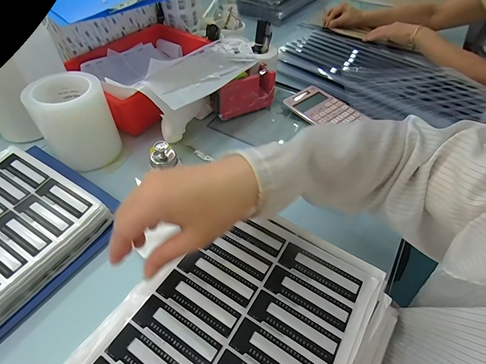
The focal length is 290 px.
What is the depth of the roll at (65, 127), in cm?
47.5
